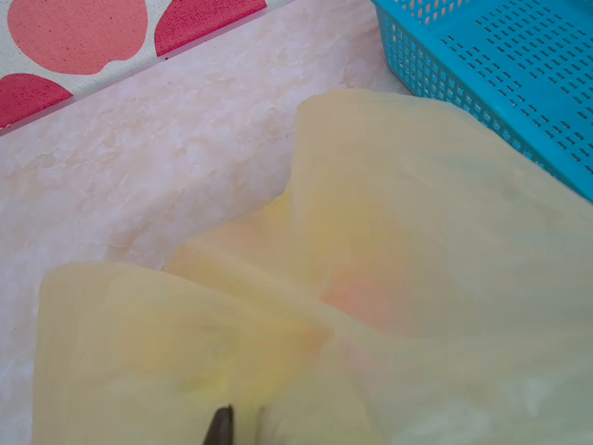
* **distant one of pixel column 74, row 255, pixel column 291, row 55:** pixel column 291, row 55
* **distant one of pixel column 236, row 183, pixel column 288, row 10:** pixel column 288, row 10
* **distant one of pixel column 29, row 341, pixel column 14, row 77:** pixel column 14, row 77
* **viewer distance to pixel column 360, row 51 (mm):** 457
